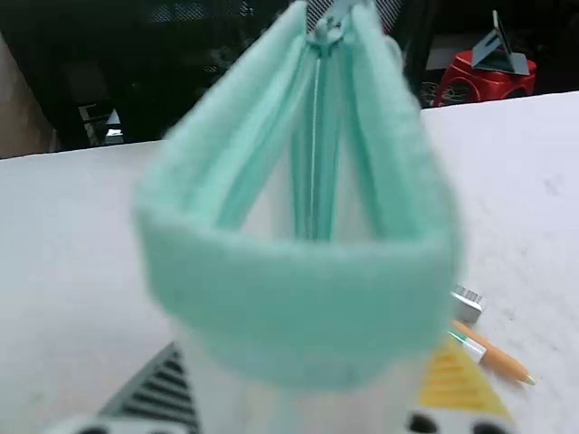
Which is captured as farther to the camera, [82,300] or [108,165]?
[108,165]

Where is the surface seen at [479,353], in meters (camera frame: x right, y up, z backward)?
(0.116, -0.083, -0.252)

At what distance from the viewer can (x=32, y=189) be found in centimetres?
38.9

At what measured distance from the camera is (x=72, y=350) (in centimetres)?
26.2

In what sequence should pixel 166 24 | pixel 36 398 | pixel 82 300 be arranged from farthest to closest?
pixel 166 24, pixel 82 300, pixel 36 398

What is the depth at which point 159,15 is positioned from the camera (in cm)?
49.5

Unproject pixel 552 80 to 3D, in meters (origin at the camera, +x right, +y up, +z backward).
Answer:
(1.061, 0.559, -1.655)

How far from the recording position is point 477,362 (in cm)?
24.9

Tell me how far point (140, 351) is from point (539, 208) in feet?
1.177

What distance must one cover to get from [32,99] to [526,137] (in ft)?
4.661

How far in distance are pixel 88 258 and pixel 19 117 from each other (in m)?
1.078

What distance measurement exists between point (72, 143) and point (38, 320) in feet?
4.703

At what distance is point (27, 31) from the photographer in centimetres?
126.3

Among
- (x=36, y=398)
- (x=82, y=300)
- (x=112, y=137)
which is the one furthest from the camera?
(x=112, y=137)

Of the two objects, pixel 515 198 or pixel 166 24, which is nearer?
pixel 515 198

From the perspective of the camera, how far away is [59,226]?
0.350m

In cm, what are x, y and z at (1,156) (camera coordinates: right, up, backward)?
(-68.6, 14.7, -97.0)

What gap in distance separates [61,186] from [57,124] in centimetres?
126.1

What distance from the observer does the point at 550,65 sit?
165.9cm

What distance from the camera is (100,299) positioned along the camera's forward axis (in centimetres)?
29.2

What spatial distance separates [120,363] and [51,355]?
46 mm

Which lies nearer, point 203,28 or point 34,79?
point 203,28

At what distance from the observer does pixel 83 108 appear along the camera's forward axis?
1.521 meters
